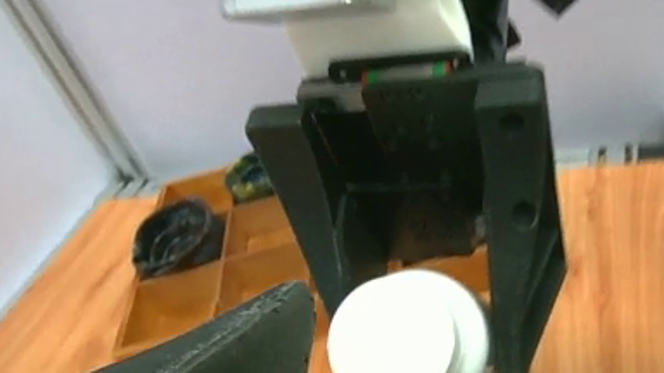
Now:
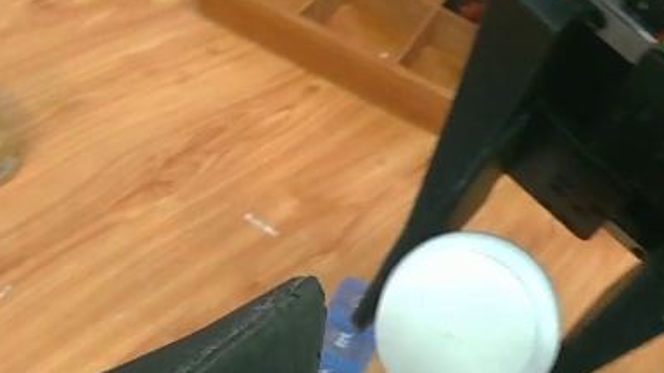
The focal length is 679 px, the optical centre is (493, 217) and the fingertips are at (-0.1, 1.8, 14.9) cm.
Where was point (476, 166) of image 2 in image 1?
[338, 248]
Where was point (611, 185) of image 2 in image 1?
[437, 196]
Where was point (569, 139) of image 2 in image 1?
[389, 191]
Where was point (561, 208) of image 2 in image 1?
[438, 247]
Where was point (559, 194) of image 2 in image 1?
[426, 238]
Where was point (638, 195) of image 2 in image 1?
[456, 182]
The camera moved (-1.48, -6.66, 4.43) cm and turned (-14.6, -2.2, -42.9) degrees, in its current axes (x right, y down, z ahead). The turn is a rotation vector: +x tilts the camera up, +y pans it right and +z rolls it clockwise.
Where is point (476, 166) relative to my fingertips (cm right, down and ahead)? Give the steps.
Same point in image 1: (338, 248)
Lens distortion: small
Without the rotation = (338, 248) rotated by (14.6, 2.2, 42.9) degrees = (442, -20)
Disparity in y = -20 - 166 = -186 px
Pixels from centre = -20 - 217 = -237 px
Depth = (focal length × move down - pixels from centre × move ahead) / disparity = (679 × (-6.66) - (-237) × 4.43) / (-186) = (-4522.14 - (-1049.91)) / (-186) = -3472.23 / (-186) = 18.7 cm
Right of the camera = (x - centre x) × depth / focal length = (476 - 493) × 18.7 / 679 = -0.5 cm
Down from the camera = (y - centre y) × depth / focal length = (166 - 217) × 18.7 / 679 = -1.4 cm
From the fingertips = (right, down, depth) - fingertips = (-0.5, -1.4, 18.7) - (-0.1, 1.8, 14.9) = (-0.4, -3.2, 3.8) cm
Would the fingertips close on that exact spot? no
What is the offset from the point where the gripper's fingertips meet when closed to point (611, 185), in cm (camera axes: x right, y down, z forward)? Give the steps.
Same point in image 1: (437, 196)
Lens distortion: small
Without the rotation = (437, 196) rotated by (14.6, 2.2, 42.9) degrees = (553, 9)
Disparity in y = 9 - 185 = -176 px
Pixels from centre = 9 - 217 = -208 px
Depth = (focal length × move down - pixels from centre × move ahead) / disparity = (679 × (-6.66) - (-208) × 4.43) / (-176) = (-4522.14 - (-921.44)) / (-176) = -3600.7 / (-176) = 20.5 cm
Right of the camera = (x - centre x) × depth / focal length = (611 - 493) × 20.5 / 679 = 3.6 cm
Down from the camera = (y - centre y) × depth / focal length = (185 - 217) × 20.5 / 679 = -1.0 cm
From the fingertips = (right, down, depth) - fingertips = (3.6, -1.0, 20.5) - (-0.1, 1.8, 14.9) = (3.7, -2.8, 5.6) cm
Would the fingertips close on that exact spot? no
